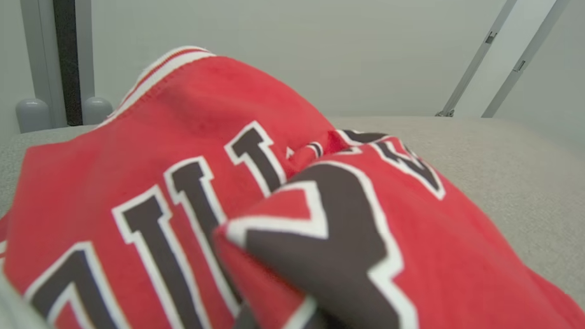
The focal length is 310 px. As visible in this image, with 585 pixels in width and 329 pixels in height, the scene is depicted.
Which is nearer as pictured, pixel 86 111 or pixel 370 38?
pixel 86 111

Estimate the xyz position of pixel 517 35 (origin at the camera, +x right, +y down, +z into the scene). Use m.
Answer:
(0.624, -0.362, 0.819)

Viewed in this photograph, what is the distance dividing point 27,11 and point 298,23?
38.2cm

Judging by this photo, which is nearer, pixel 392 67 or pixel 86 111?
pixel 86 111

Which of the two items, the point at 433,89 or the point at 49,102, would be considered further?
the point at 433,89

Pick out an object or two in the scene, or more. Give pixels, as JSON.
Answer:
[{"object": "red jersey", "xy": [167, 202]}]

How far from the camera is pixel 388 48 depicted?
715 millimetres

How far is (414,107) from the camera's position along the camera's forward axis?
90.2cm

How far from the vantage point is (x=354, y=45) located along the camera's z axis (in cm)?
66.5

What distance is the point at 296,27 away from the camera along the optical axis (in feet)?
1.888

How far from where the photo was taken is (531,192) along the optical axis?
0.988ft

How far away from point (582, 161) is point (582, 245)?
0.267 meters

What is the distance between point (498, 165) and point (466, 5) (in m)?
0.598

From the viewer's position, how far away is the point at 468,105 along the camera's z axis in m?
0.961

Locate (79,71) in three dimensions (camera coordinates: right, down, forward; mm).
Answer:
(-295, -129, 453)

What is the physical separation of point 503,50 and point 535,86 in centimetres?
14.5

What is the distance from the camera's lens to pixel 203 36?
508 mm

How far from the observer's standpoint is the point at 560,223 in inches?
10.44
